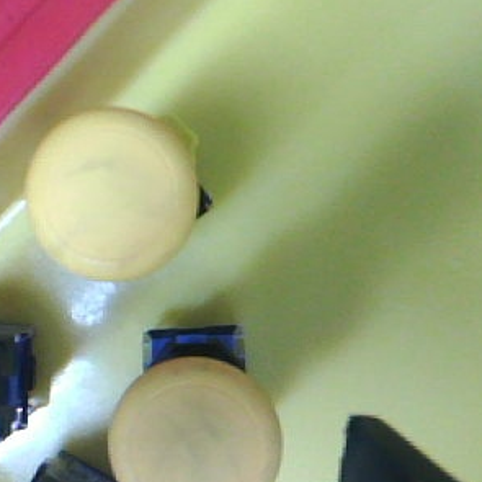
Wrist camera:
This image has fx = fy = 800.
Looking through the camera, the yellow button @ (x=111, y=178) is about 17cm away.
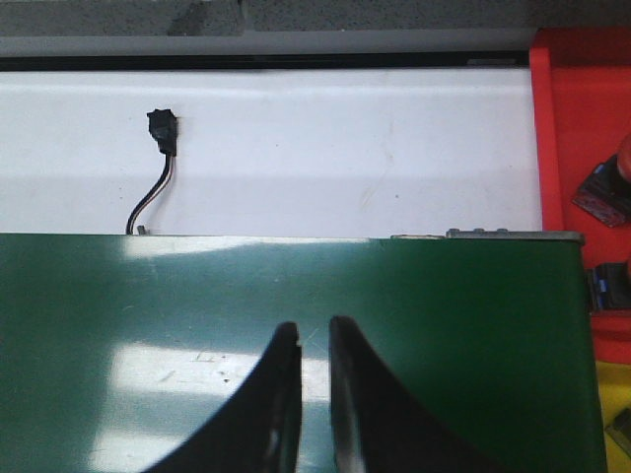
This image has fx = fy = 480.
Looking through the camera, the small black connector @ (x=163, y=122) is about 40cm away.
